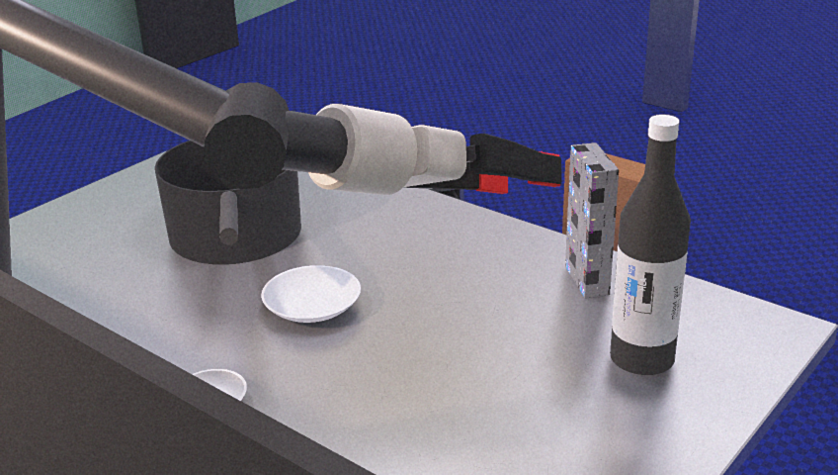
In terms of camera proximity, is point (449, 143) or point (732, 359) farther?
point (732, 359)

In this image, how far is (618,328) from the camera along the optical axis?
1.193 metres

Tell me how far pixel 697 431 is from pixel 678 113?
9.751ft

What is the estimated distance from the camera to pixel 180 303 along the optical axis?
53.60 inches

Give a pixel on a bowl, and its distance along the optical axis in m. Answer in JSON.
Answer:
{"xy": [310, 293], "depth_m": 1.366}

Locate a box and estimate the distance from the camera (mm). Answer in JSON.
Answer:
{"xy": [591, 219], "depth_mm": 1287}

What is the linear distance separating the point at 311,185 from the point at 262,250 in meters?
0.233

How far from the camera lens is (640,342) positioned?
1178 millimetres

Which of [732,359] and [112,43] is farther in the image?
[732,359]

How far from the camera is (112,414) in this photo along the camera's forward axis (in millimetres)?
686

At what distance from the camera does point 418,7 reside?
520.3cm

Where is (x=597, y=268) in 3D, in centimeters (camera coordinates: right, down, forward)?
(22.8, 4.0, 132.4)

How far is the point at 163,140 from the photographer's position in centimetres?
383.8

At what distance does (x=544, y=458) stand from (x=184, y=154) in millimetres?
751

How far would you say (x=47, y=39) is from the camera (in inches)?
29.21

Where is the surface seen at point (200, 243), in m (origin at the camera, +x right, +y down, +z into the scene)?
(-0.303, 0.009, 1.434)

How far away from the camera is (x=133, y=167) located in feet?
5.690

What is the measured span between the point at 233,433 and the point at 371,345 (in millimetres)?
673
